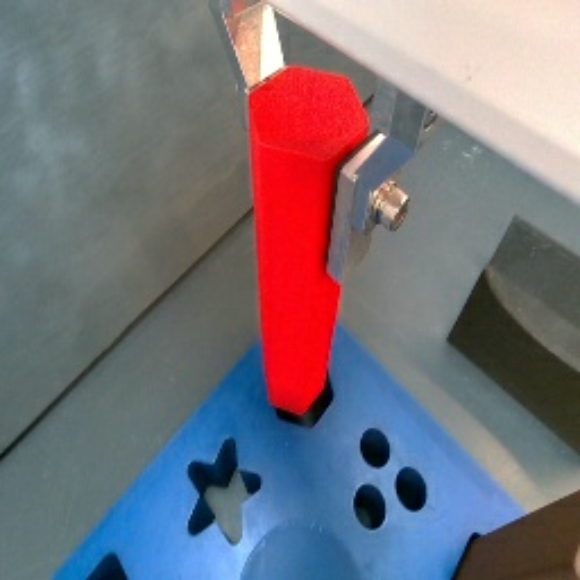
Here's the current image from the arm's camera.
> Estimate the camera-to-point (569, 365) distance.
23.2 cm
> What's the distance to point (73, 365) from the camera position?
29.4 cm
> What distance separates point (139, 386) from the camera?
29.7 cm
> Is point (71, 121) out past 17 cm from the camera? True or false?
true
